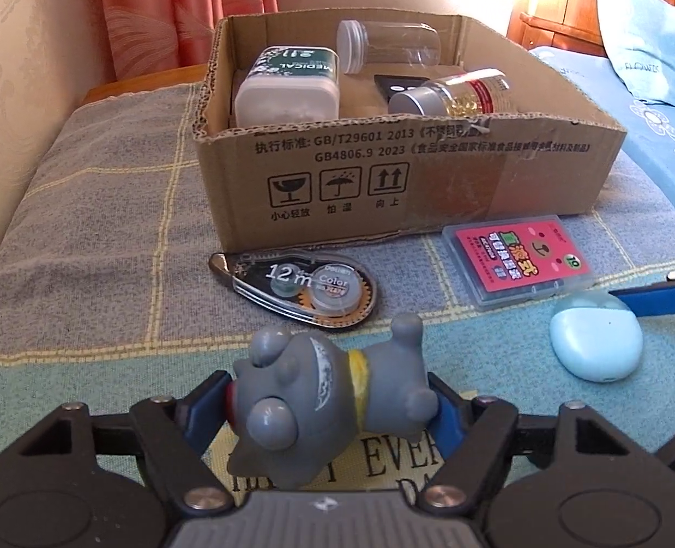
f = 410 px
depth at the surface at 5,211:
24.5 cm
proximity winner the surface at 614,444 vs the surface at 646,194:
the surface at 614,444
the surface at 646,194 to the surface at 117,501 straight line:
41.2 cm
